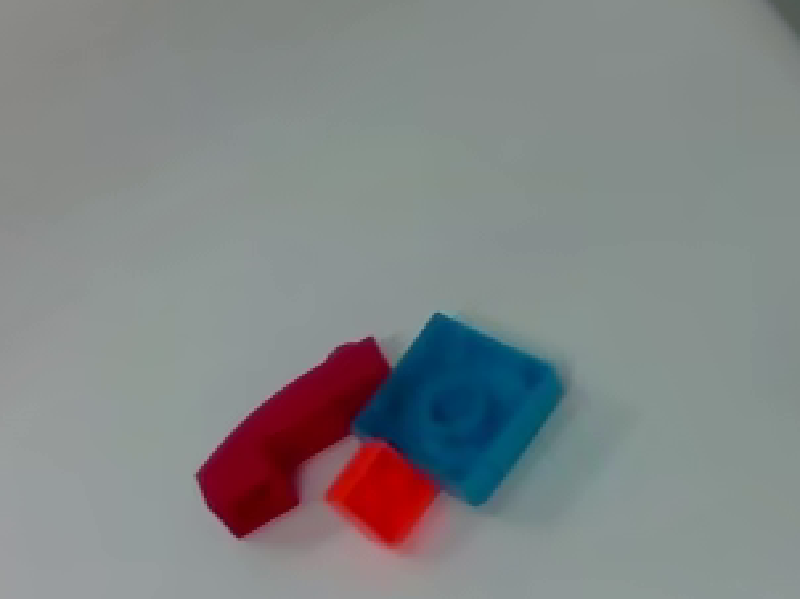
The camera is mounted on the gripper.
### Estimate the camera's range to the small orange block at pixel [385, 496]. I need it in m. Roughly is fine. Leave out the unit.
0.33

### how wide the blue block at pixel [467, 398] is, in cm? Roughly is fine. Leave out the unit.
3

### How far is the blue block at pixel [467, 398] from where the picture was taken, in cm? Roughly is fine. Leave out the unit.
33

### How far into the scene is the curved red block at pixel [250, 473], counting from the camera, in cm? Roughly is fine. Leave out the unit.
33

